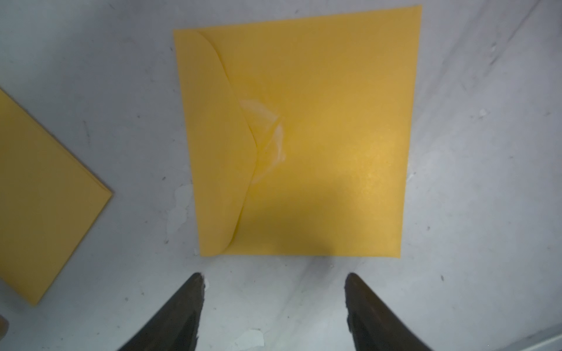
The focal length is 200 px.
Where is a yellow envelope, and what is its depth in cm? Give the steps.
Pixel: (297, 91)
Opposite edges: (189, 153), (409, 131)
Size in pixels = sqrt((409 - 189)^2 + (153 - 131)^2) = 221 px
Real size ≈ 11.0 cm
Depth = focal length * real size / size in pixels = 200 * 11.0 / 221 = 10.0 cm
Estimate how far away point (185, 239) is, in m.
0.116
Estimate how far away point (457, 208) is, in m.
0.098
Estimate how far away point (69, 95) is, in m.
0.106
